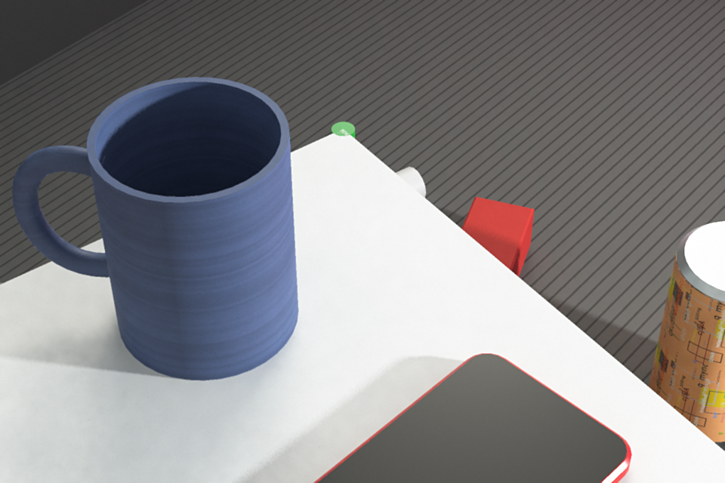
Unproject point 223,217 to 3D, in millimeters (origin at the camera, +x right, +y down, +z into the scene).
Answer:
(-49, -8, 483)

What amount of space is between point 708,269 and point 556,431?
0.870 feet

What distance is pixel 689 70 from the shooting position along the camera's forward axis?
42.62 inches

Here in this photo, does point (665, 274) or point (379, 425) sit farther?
point (665, 274)

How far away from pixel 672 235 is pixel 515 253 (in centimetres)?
13.1

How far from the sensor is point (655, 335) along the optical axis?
2.861 feet

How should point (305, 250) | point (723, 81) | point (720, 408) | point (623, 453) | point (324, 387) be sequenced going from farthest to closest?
point (723, 81)
point (720, 408)
point (305, 250)
point (324, 387)
point (623, 453)

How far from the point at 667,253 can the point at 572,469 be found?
45.9cm

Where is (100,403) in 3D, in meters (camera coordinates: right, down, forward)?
(-0.101, 0.062, 0.529)

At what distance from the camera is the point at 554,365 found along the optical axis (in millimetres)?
542

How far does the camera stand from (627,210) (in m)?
0.961

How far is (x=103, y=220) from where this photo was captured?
50.4cm

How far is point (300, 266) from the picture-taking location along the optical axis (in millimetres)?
584

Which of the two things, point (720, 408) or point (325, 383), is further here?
point (720, 408)

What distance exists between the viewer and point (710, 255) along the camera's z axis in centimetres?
74.8

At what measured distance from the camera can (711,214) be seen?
3.139 feet

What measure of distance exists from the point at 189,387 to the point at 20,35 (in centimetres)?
60.6
